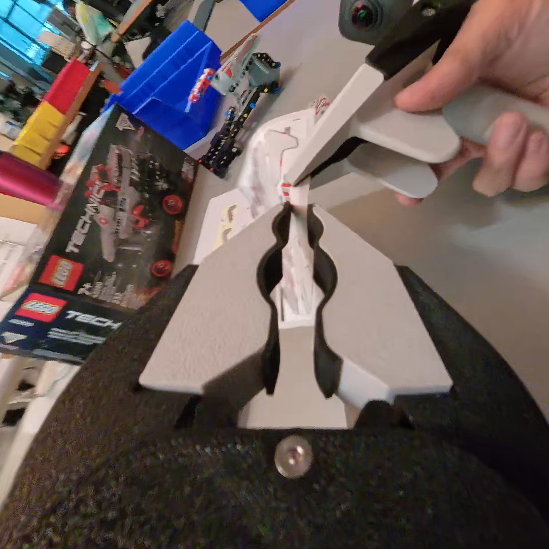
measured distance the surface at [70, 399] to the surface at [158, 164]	0.441 m
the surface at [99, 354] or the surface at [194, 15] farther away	the surface at [194, 15]
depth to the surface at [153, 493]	0.052 m
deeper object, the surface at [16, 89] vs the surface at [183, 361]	the surface at [16, 89]
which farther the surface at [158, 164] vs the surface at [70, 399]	the surface at [158, 164]
